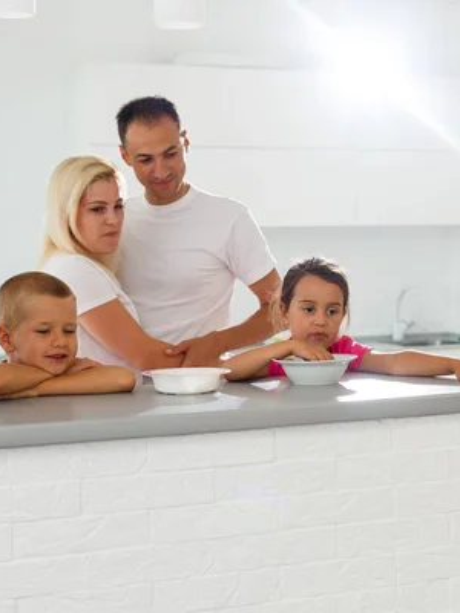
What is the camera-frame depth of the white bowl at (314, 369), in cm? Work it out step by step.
Edges: (272, 362), (355, 358)
Real size across the line of sight ≈ 18.5 cm
Size in pixels = √((355 − 272)² + (362 − 358)²) = 83 px
Focal length ≈ 1230 px
Depth = focal length × real size / size in pixels = 1230 × 18.5 / 83 = 274.2 cm
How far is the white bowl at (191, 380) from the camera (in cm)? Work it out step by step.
Edges: (145, 374), (228, 372)
Real size across the line of sight ≈ 17.5 cm
Size in pixels = √((228 − 145)² + (374 − 372)²) = 83 px
Depth = focal length × real size / size in pixels = 1230 × 17.5 / 83 = 259.3 cm
